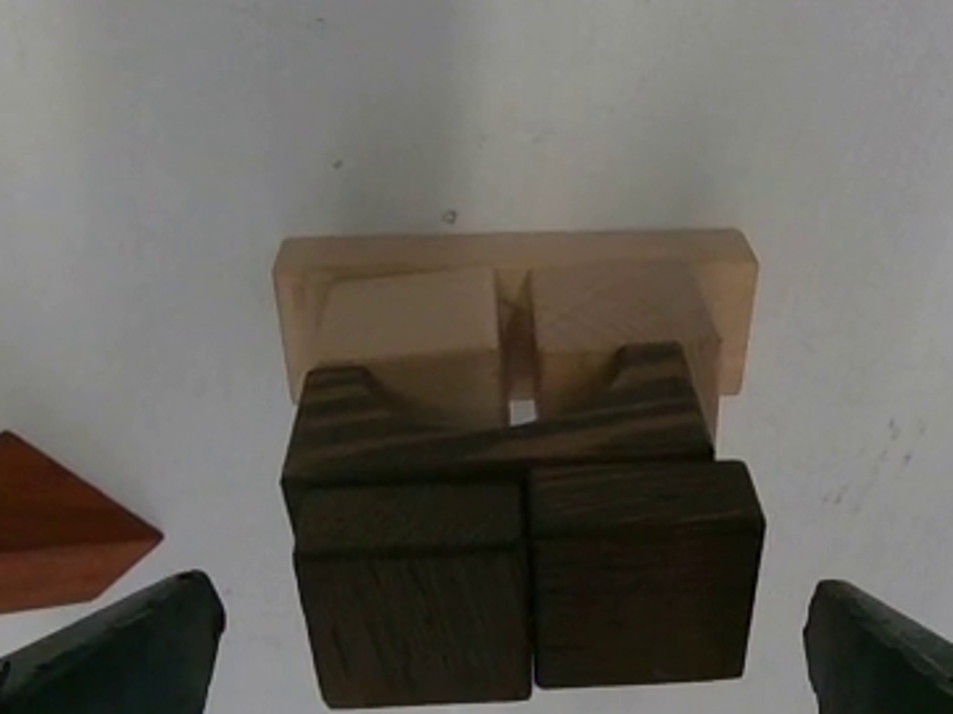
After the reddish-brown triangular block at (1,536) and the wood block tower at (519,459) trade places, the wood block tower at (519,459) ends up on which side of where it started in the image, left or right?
Left
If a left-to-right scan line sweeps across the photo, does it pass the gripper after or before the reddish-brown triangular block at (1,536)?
After
